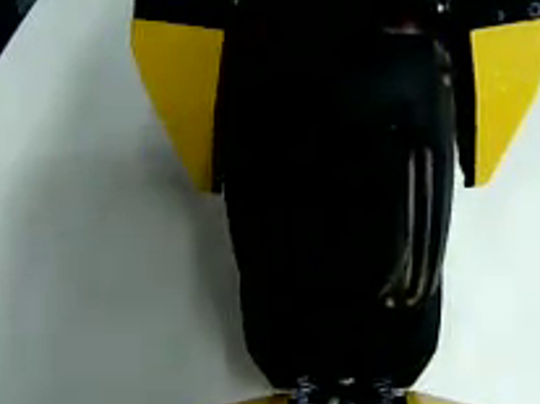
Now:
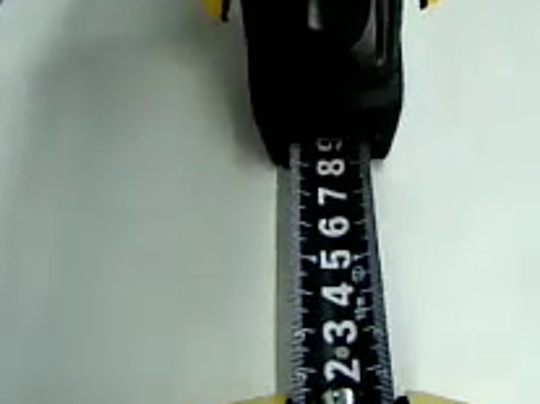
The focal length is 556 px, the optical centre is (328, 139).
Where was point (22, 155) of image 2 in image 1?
out of view
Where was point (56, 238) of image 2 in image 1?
out of view
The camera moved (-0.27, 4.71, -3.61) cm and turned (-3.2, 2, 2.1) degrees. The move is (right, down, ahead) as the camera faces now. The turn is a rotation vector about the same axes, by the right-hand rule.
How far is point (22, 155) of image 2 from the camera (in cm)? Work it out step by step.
Same point in image 1: out of view, so can't triangulate
Estimated depth ≈ 18.0 cm
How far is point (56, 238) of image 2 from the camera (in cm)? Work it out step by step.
Same point in image 1: out of view, so can't triangulate
Estimated depth ≈ 15.7 cm
